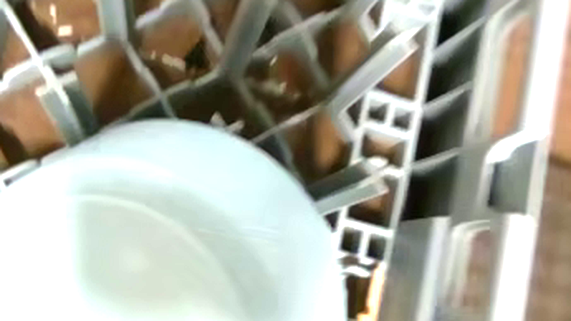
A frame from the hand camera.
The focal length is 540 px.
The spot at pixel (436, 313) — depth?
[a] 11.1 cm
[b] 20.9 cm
[b] 20.9 cm
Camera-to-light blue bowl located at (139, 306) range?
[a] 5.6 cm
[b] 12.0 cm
[b] 12.0 cm
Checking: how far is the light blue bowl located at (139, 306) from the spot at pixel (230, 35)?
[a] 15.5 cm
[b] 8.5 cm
[a] 15.5 cm
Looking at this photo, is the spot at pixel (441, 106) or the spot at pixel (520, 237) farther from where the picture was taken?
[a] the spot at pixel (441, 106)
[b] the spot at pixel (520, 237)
[a] the spot at pixel (441, 106)
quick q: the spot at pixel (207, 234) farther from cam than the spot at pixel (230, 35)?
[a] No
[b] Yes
[a] No
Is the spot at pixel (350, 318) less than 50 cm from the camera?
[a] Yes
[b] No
[a] Yes
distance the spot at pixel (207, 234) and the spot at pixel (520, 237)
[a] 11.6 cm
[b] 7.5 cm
[a] 11.6 cm
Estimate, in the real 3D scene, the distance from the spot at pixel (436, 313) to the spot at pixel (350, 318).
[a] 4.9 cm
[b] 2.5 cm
[a] 4.9 cm
